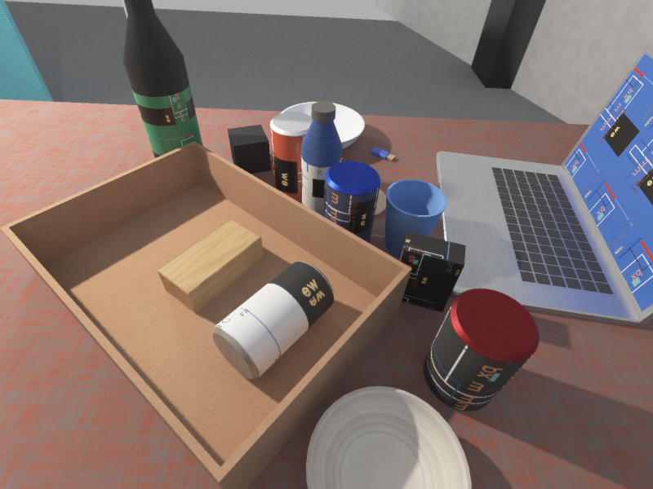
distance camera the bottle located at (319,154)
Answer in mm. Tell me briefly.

Its depth is about 466 mm.

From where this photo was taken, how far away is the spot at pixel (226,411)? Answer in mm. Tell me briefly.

That's 356 mm.

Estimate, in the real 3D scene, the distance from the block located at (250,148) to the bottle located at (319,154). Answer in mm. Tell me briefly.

I get 182 mm.

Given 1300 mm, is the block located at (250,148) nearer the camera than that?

Yes

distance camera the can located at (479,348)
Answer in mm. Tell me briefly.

297 mm or so.

